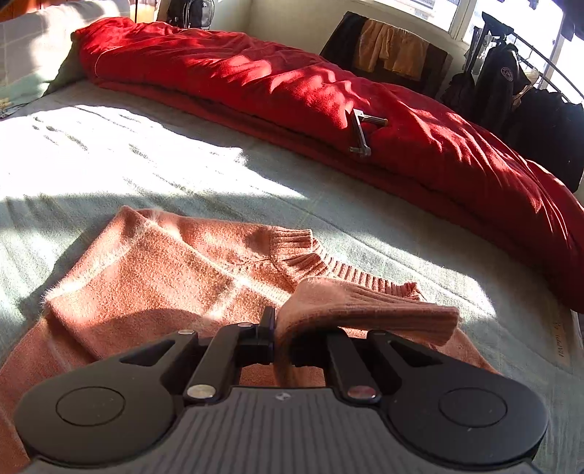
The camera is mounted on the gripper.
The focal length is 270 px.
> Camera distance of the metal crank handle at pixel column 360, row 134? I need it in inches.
It's about 16.9 in away.
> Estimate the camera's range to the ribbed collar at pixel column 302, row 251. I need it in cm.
27.8 cm or so.
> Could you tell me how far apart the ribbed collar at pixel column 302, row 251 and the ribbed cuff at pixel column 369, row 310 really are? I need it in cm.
I'd say 18.5 cm.
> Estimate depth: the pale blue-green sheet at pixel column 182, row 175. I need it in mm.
I'd estimate 352 mm.
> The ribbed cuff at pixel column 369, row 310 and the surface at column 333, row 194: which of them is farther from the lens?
It would be the surface at column 333, row 194.
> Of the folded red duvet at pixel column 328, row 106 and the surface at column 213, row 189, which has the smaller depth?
Pretty sure it's the surface at column 213, row 189.
